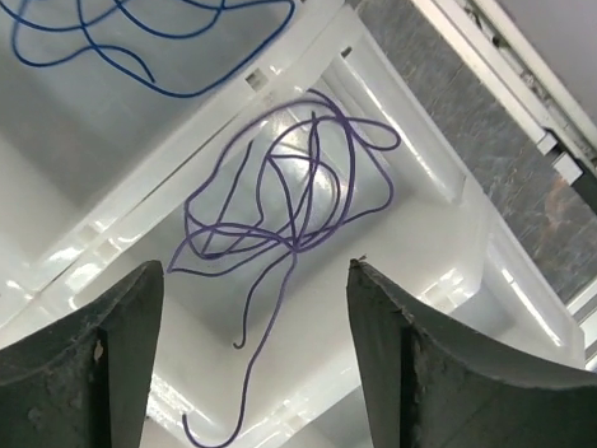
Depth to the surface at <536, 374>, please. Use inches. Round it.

3 in

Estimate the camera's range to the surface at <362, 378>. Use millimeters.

134 mm

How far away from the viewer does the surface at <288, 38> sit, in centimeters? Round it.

19 cm

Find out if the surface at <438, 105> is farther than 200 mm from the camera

Yes

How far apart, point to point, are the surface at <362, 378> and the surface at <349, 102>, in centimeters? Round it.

15 cm

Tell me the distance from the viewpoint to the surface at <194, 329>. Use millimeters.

282 mm

